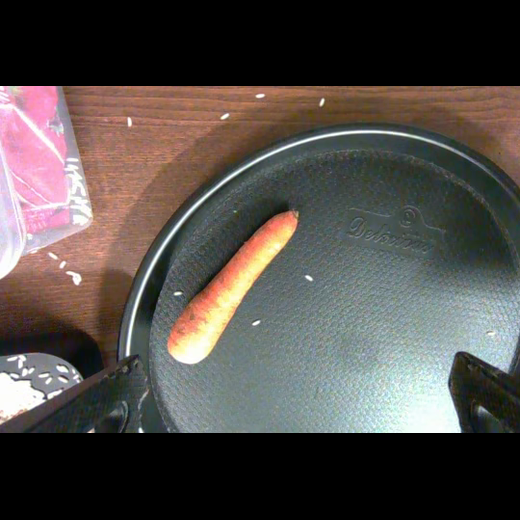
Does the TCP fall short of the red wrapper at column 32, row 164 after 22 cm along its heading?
no
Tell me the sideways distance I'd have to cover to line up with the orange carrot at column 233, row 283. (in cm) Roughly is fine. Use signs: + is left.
5
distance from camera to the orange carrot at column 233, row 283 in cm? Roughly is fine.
22
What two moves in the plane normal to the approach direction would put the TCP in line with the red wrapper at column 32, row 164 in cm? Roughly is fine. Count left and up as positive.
16, 4
